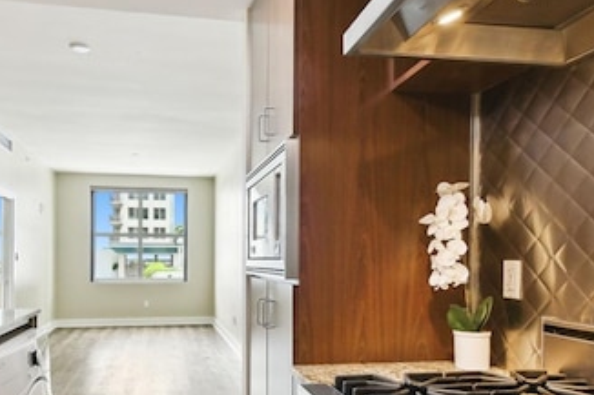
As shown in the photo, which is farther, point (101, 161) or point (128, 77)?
point (101, 161)

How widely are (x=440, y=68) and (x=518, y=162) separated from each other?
0.39 m

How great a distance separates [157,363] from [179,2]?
424 centimetres

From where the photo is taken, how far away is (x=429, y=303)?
1698mm

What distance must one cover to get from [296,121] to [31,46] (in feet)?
8.14

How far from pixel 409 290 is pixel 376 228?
23 centimetres

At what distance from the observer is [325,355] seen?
1.58m

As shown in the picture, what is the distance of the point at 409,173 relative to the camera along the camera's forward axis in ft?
5.70

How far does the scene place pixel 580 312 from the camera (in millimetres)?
1385

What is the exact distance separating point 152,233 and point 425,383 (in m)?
7.86

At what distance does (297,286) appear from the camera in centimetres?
158

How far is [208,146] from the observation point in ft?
20.7

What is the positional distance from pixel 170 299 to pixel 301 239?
7.25m

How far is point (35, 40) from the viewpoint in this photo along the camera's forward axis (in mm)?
3189

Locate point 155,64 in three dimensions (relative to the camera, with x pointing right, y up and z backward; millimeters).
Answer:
(-1030, 937, -3664)

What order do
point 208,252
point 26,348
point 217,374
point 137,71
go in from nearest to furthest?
point 26,348 < point 137,71 < point 217,374 < point 208,252

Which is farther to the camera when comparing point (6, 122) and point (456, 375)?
point (6, 122)

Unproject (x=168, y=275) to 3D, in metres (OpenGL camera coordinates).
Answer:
(-2.23, -1.36, -8.44)

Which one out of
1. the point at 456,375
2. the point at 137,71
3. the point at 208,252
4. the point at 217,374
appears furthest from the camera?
the point at 208,252

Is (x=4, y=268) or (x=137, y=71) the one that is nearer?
(x=137, y=71)

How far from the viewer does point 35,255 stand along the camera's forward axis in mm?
6676

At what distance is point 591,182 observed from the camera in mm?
1395

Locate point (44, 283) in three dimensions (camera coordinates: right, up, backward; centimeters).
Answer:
(-378, -128, -713)
